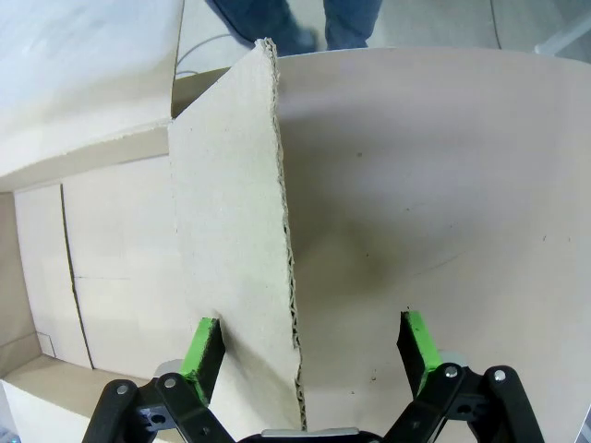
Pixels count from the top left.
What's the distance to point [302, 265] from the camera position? around 28.9 centimeters
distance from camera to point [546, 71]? around 20.7 centimeters
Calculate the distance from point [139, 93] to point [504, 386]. around 27.8 centimeters
